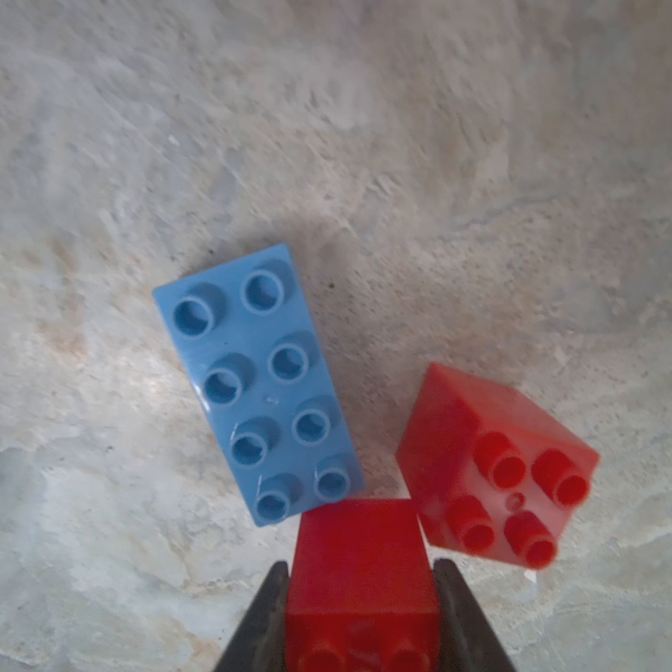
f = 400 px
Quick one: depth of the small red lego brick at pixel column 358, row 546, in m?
0.094 m

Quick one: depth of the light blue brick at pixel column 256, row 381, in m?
0.094 m

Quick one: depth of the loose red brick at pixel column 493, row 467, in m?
0.084 m

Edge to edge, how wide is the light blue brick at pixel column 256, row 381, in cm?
2.9 cm

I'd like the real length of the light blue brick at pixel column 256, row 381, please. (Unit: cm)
6.1 cm

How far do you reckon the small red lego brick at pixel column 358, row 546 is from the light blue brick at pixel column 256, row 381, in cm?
4.3 cm

